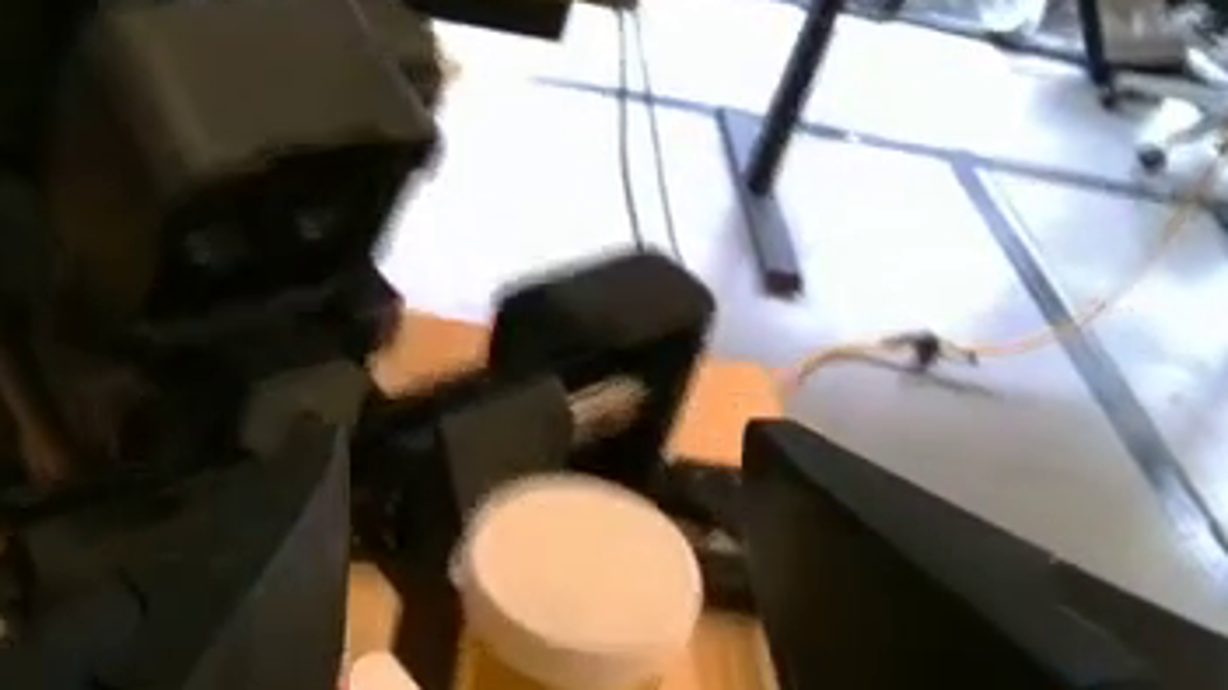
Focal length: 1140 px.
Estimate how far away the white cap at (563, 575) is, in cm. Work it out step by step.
Actual span: about 2.6 cm
Opposite edges: (471, 529), (687, 637)
Apparent span = sqrt((687 - 471)^2 + (637 - 529)^2) = 241 px
Depth = focal length * actual span / apparent span = 1140 * 2.6 / 241 = 12.3 cm
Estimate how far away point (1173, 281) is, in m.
2.67
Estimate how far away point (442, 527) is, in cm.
19.0
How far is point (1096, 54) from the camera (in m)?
3.50
